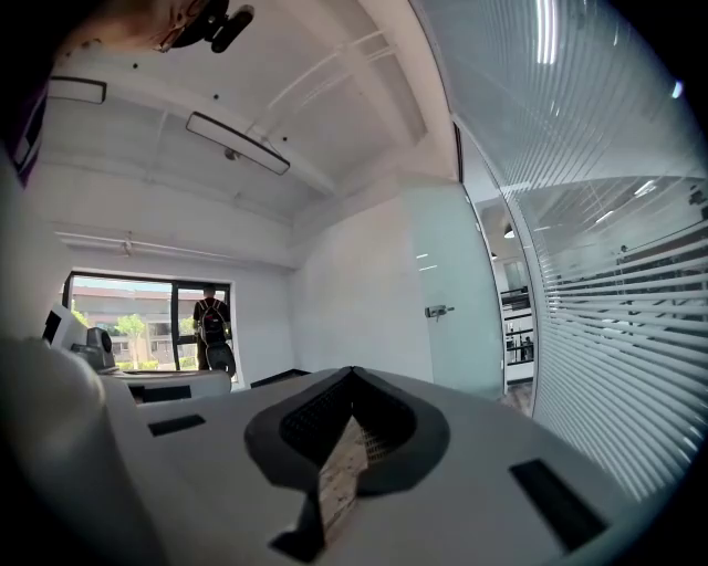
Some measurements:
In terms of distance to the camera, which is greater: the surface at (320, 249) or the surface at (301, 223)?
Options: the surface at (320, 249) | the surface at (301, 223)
the surface at (301, 223)
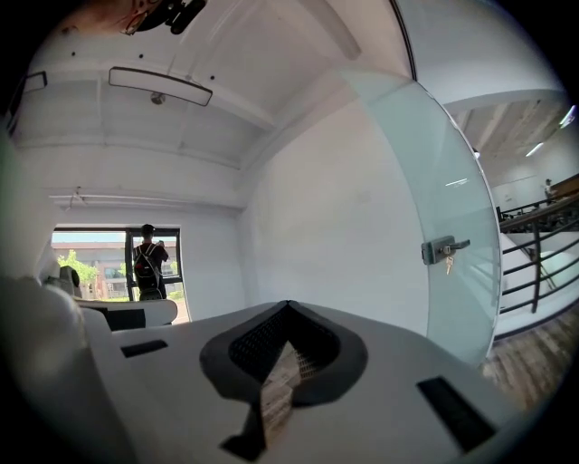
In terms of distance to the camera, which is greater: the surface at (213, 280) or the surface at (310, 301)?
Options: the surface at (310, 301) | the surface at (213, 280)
the surface at (213, 280)
